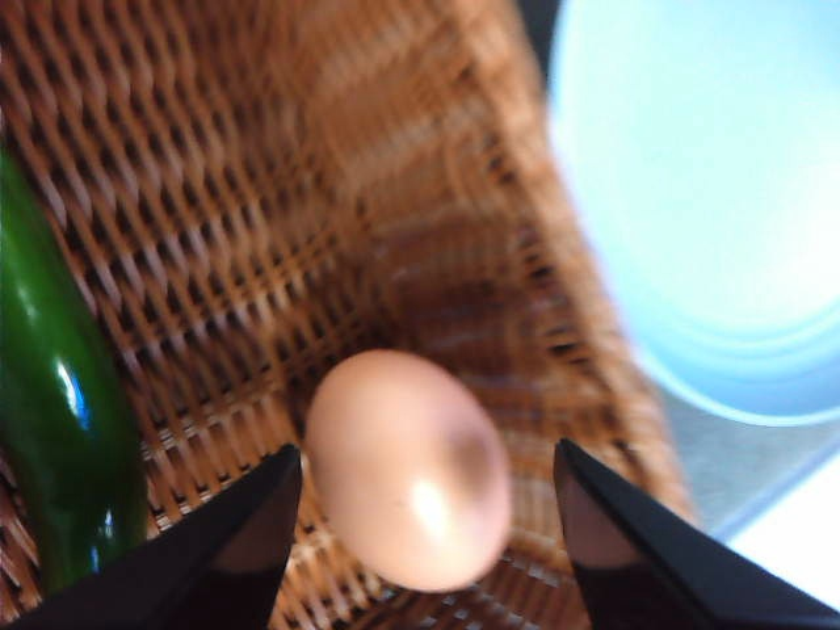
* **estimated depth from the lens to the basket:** 15.6 centimetres.
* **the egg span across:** 4.5 centimetres.
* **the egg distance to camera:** 12.7 centimetres.
